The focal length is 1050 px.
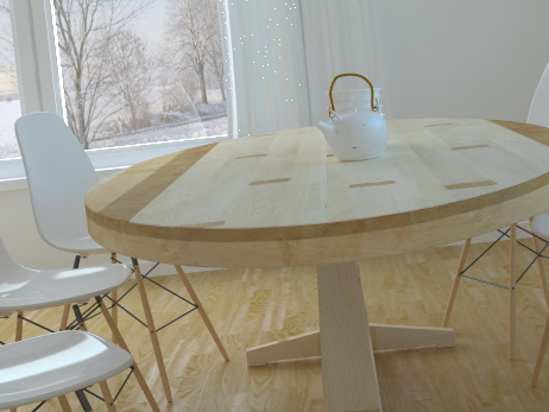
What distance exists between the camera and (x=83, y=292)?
272 centimetres

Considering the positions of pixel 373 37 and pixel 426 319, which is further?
pixel 373 37

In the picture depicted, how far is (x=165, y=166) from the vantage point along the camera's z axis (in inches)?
116

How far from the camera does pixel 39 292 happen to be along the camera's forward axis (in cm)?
283

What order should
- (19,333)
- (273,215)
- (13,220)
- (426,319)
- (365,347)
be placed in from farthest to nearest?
(13,220) → (426,319) → (19,333) → (365,347) → (273,215)

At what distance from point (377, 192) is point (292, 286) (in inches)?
106

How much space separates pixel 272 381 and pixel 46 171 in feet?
3.30

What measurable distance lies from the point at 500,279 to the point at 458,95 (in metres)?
1.08

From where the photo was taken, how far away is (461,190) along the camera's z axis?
1862 mm

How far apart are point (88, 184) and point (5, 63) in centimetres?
179

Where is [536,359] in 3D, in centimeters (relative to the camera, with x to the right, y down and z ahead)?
(79, 46, 327)

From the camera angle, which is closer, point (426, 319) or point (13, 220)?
point (426, 319)

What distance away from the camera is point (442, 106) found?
502cm

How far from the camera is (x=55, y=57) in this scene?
5.16 metres

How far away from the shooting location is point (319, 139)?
128 inches

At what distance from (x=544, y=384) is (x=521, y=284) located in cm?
120

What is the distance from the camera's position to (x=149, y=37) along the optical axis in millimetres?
5135

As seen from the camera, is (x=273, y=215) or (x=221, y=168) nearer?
(x=273, y=215)

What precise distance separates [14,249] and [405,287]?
201 centimetres

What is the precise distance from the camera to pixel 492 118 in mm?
5021

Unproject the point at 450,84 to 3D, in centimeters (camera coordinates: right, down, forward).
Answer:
(85, -58, 501)

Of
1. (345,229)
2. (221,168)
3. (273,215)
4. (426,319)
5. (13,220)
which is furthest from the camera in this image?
(13,220)

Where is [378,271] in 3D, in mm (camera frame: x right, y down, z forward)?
(460, 284, 4735)
